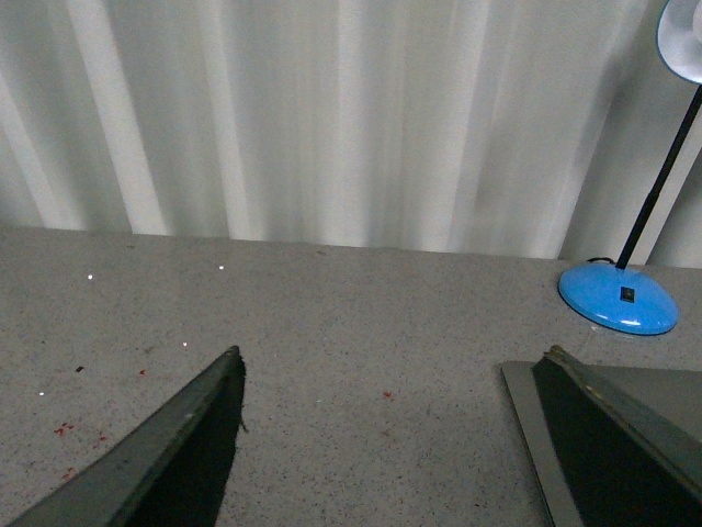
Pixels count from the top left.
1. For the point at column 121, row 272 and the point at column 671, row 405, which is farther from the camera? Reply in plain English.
Of the point at column 121, row 272 and the point at column 671, row 405, the more remote from the camera is the point at column 121, row 272.
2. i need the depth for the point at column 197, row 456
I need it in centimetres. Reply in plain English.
The z-distance from the camera to the point at column 197, row 456 is 7.4 cm.
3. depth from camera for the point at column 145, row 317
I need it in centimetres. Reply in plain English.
The distance from the camera to the point at column 145, row 317 is 49.7 cm.
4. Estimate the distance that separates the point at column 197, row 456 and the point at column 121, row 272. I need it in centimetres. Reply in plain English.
The estimated distance from the point at column 121, row 272 to the point at column 197, row 456 is 57.4 cm.
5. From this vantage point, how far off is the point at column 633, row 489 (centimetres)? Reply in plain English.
The z-distance from the camera to the point at column 633, row 489 is 7.1 cm.
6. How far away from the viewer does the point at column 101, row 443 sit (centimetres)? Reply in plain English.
The distance between the camera and the point at column 101, row 443 comes out to 35.3 cm.
